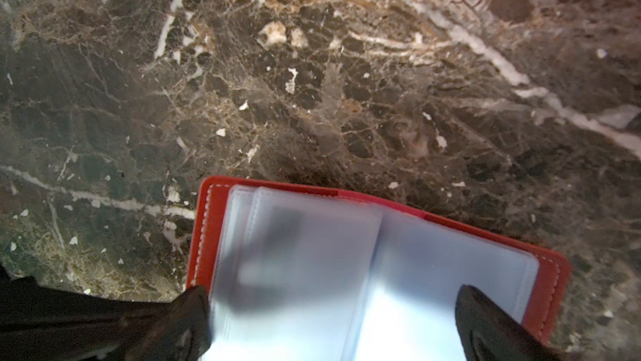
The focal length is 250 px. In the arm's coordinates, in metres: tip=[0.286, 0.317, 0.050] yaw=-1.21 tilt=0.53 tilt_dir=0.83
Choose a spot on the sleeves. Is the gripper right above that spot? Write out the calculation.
Sleeves: at (420, 265)
Where the gripper would land: (337, 282)
Offset right in the picture ≈ 0.034 m
Offset up in the picture ≈ 0.006 m
Picture right, in the arm's axes = (cos(yaw), sin(yaw)) = (cos(-1.21), sin(-1.21)) = (0.353, -0.936)
Picture up, in the arm's axes = (-sin(yaw), cos(yaw)) = (0.936, 0.353)
Move = offset right · picture right + offset up · picture up = 0.034 · (0.353, -0.936) + 0.006 · (0.936, 0.353) = (0.018, -0.030) m
New position = tip + move = (0.286, 0.317) + (0.018, -0.030) = (0.304, 0.287) m
Distance to move = √(0.018² + (-0.030)²) = 0.035 m
Lined up (within 0.02 m)? 0.035 ≥ 0.02, so no
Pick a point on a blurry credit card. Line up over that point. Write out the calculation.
Blurry credit card: at (273, 257)
Where the gripper would land: (337, 282)
Offset right in the picture ≈ -0.025 m
Offset up in the picture ≈ 0.011 m
Picture right, in the arm's axes = (cos(yaw), sin(yaw)) = (cos(-1.21), sin(-1.21)) = (0.353, -0.936)
Picture up, in the arm's axes = (-sin(yaw), cos(yaw)) = (0.936, 0.353)
Move = offset right · picture right + offset up · picture up = -0.025 · (0.353, -0.936) + 0.011 · (0.936, 0.353) = (0.001, 0.027) m
New position = tip + move = (0.286, 0.317) + (0.001, 0.027) = (0.287, 0.344) m
Distance to move = √(0.001² + 0.027²) = 0.027 m
Lined up already (within 0.02 m)? 0.027 ≥ 0.02, so no
